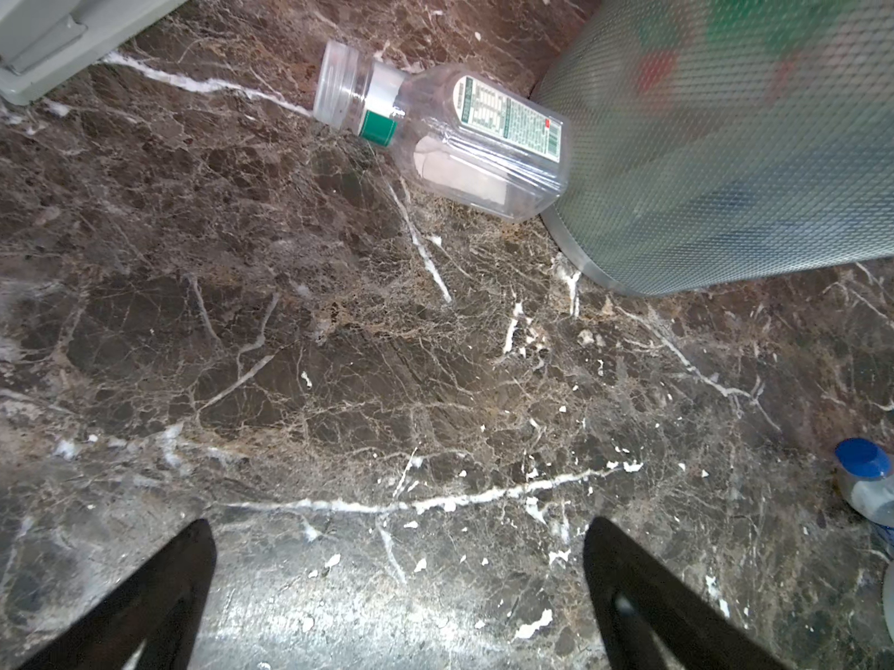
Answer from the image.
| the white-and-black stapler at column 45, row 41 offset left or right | 16.9 centimetres left |
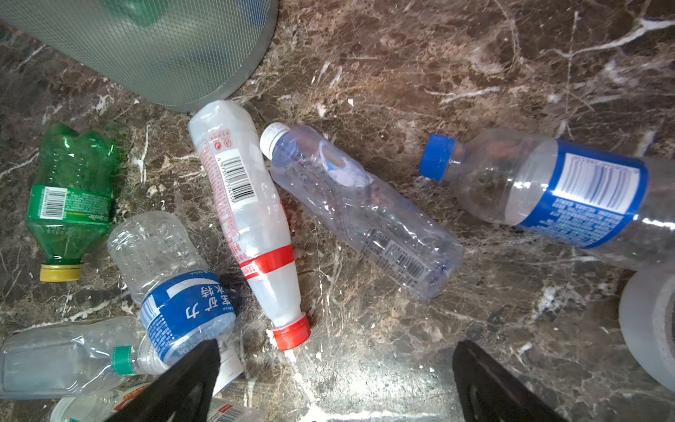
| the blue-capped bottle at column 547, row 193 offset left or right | 12.5 centimetres right |
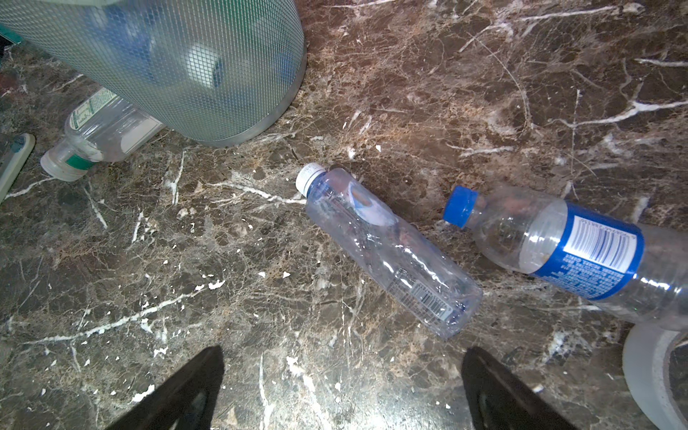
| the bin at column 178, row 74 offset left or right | 13.4 centimetres left |
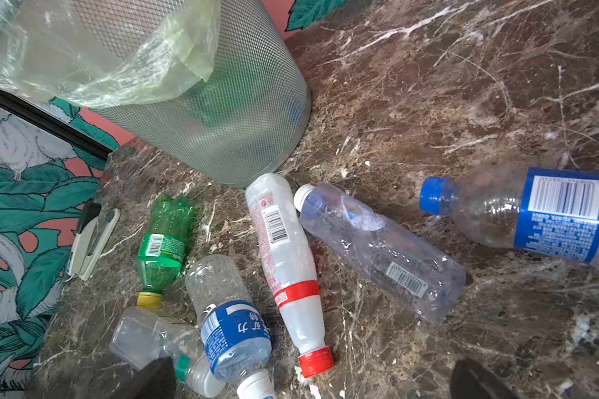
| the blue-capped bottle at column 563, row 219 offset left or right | 15.9 centimetres right |
